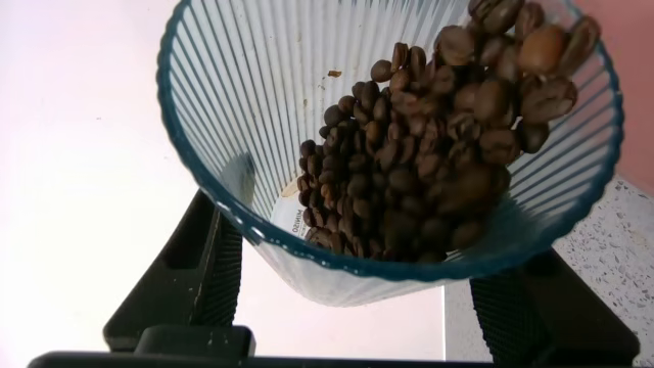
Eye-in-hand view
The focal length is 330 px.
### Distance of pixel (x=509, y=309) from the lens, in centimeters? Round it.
8 centimeters from the camera.

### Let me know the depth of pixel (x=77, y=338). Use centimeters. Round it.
The camera is 47 centimeters from pixel (x=77, y=338).

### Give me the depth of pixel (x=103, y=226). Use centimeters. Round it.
Pixel (x=103, y=226) sits about 43 centimeters away.

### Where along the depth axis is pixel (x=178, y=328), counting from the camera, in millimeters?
Pixel (x=178, y=328) sits about 63 millimeters away.

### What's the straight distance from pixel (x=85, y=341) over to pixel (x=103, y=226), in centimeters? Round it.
Somewhere around 19 centimeters.

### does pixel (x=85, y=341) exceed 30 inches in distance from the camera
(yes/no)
No.

